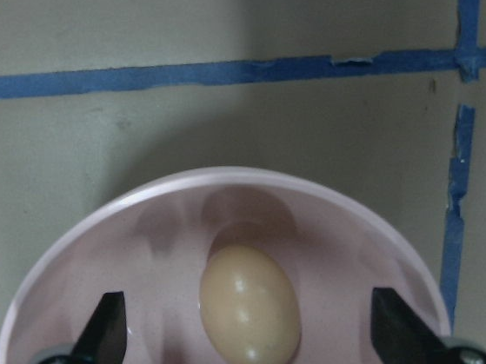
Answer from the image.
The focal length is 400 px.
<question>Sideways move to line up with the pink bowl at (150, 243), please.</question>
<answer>left: 4.1 centimetres</answer>
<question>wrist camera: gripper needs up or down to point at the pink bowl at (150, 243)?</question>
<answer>up</answer>
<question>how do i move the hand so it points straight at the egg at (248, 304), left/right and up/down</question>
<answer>right: 0.2 centimetres; down: 0.5 centimetres</answer>
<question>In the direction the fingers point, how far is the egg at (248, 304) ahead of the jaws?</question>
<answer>about 0.7 centimetres</answer>
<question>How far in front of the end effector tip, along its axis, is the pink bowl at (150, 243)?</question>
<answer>about 2.3 centimetres</answer>
